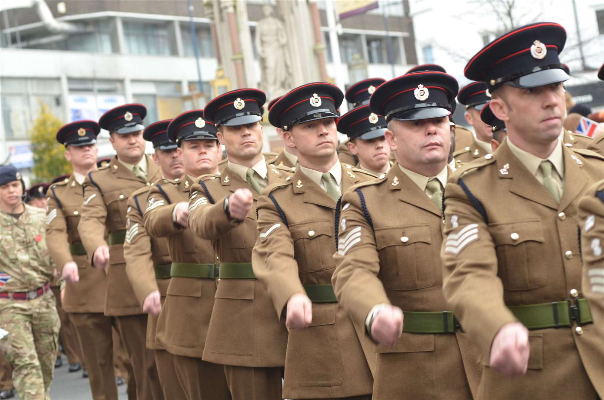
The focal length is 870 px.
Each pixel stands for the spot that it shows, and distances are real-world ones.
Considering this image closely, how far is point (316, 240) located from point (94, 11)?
42.7 meters

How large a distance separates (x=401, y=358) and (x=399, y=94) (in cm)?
136

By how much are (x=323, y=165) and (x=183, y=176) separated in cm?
244

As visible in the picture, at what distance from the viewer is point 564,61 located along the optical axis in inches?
846

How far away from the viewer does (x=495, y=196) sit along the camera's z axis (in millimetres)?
3574

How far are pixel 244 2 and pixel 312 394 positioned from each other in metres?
22.1

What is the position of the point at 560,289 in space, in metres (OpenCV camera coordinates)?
(1.03, 0.36, 3.48)

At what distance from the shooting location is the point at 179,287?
278 inches

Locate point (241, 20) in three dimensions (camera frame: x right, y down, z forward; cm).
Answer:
(-176, -522, 2530)

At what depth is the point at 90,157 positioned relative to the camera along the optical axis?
33.3 feet

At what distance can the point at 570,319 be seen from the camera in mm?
3471

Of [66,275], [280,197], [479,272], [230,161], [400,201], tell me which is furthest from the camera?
[66,275]

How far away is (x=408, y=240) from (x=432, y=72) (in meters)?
0.91

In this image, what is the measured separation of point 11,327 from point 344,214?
589 centimetres

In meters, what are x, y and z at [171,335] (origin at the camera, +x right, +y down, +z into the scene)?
(-1.06, 1.10, 7.04)

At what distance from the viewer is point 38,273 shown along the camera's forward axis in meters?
9.70

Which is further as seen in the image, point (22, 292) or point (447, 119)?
point (22, 292)

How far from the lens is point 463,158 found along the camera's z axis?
304 inches

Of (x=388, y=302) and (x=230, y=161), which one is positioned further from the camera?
(x=230, y=161)

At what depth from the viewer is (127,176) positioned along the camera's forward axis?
8.93 meters

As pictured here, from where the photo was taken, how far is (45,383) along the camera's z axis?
9.47 m

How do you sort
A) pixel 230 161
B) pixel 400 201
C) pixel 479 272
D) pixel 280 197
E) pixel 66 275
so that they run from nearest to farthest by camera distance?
pixel 479 272, pixel 400 201, pixel 280 197, pixel 230 161, pixel 66 275

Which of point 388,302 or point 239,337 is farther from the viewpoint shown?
point 239,337
